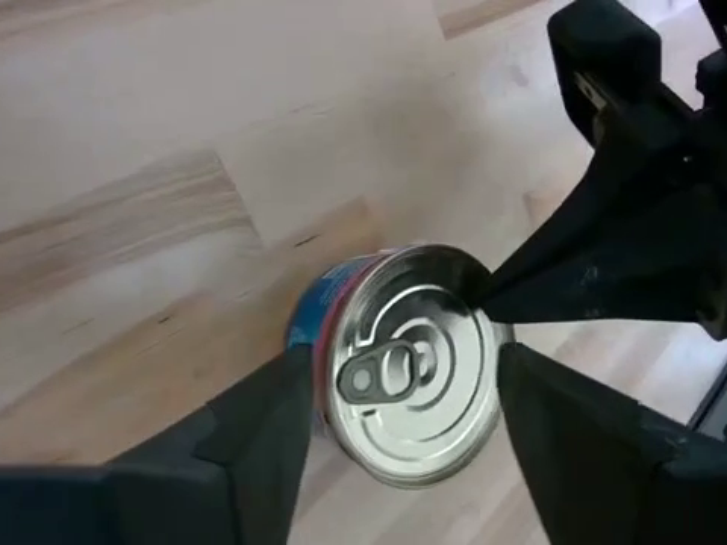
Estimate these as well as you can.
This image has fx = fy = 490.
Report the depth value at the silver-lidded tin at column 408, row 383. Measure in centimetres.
Close to 17.2 cm.
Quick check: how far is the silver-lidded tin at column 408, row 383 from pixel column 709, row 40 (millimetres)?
They're about 400 mm apart.
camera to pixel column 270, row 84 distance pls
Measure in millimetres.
Maybe 186 mm.
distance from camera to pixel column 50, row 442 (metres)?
0.148 m.
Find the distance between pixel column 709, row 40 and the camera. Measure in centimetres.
It's about 38.4 cm away.
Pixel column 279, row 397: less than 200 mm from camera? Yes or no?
yes
